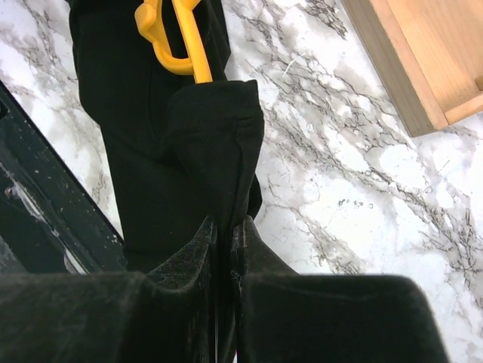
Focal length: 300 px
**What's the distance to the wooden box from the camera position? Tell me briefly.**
Close to 352 mm.

